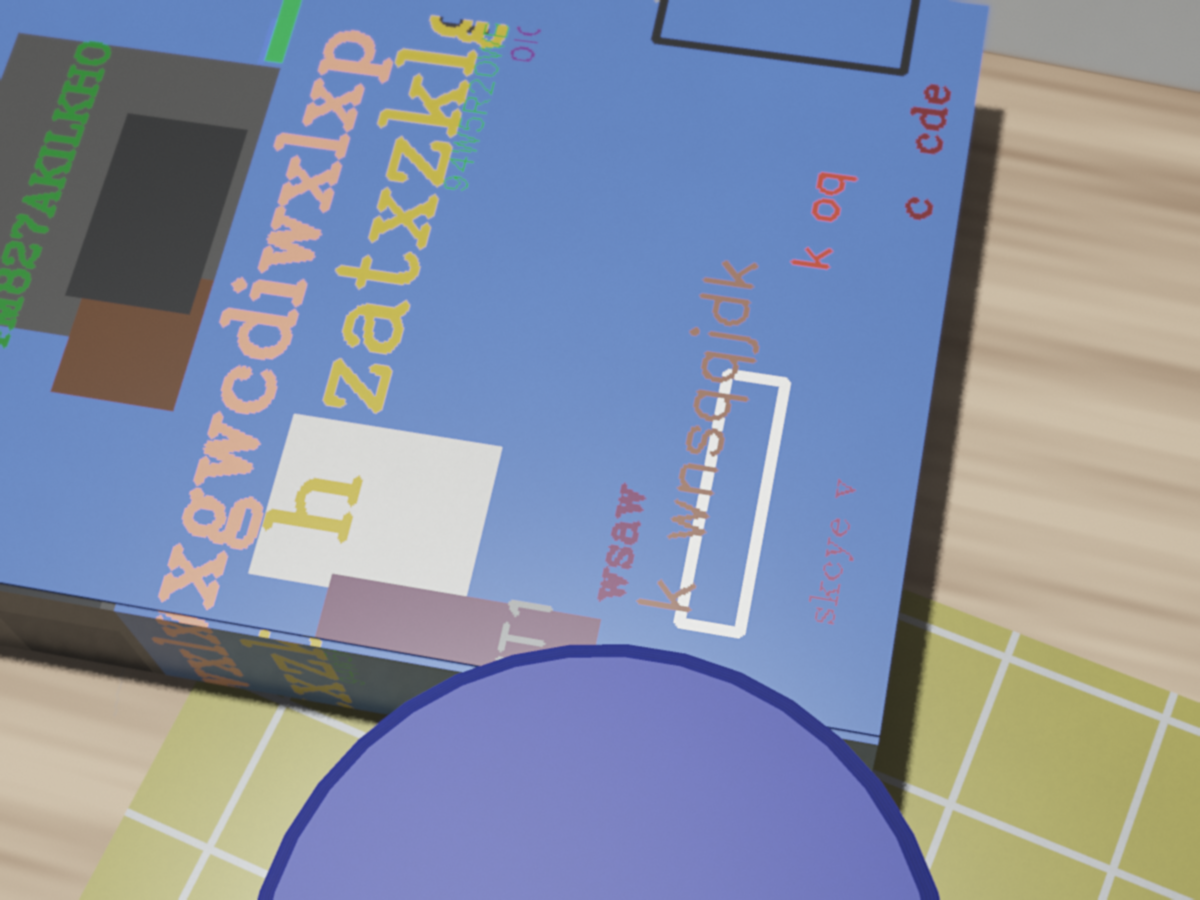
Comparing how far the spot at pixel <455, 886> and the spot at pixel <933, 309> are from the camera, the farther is the spot at pixel <933, 309>.
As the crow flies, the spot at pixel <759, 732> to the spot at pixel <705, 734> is 0.5 centimeters.
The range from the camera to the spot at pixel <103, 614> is 28.9 centimeters.
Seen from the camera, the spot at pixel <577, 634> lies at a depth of 28.0 centimeters.
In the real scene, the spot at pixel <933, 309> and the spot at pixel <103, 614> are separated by 12.5 centimeters, point to point.
